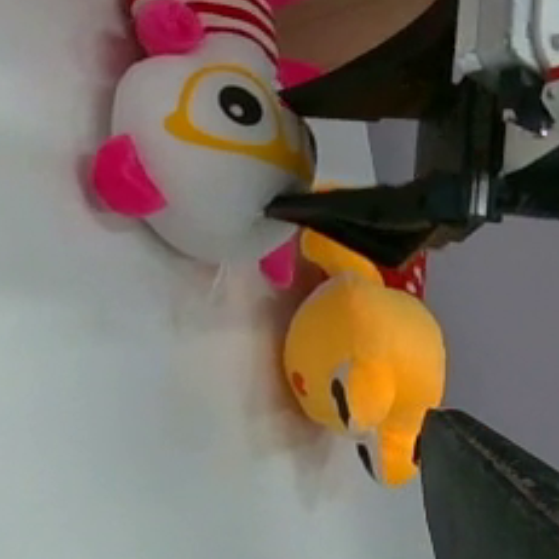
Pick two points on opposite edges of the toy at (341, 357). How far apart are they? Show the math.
Actual size ~ 9.5 cm
Endpoints: (283, 348), (444, 373)
Apparent size = sqrt((444 - 283)**2 + (373 - 348)**2) = 163 px
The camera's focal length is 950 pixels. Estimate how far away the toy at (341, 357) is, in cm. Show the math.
Distance from the camera = focal length * actual size / apparent size = 950 * 9.5 / 163 = 55.4 cm
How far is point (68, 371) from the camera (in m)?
0.39
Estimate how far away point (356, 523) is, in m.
0.64
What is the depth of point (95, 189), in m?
0.42
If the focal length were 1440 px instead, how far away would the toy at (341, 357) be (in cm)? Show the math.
Distance from the camera = focal length * actual size / apparent size = 1440 * 9.5 / 163 = 83.9 cm
